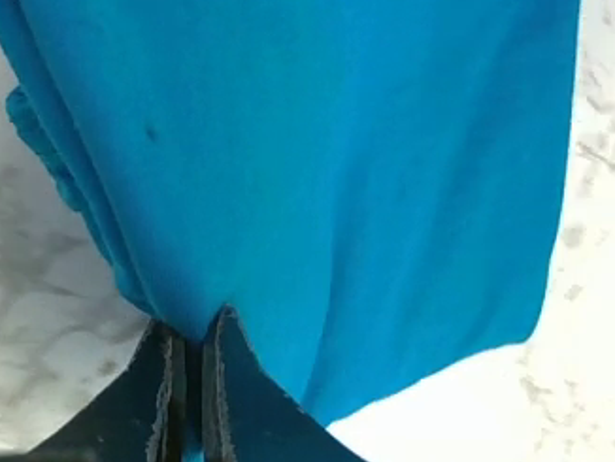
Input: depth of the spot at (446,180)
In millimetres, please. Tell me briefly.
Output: The spot at (446,180) appears at a camera distance of 262 millimetres.
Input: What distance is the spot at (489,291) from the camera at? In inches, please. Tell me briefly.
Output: The spot at (489,291) is at a depth of 11.6 inches.
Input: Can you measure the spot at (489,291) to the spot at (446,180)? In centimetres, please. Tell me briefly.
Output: Measured point to point, the spot at (489,291) and the spot at (446,180) are 5.6 centimetres apart.
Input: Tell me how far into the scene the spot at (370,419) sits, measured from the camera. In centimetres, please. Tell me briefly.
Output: Measured from the camera, the spot at (370,419) is 33.4 centimetres away.
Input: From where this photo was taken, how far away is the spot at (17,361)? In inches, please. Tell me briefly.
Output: The spot at (17,361) lies at roughly 9.8 inches from the camera.
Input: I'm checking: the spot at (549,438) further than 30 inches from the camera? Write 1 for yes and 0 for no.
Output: 0
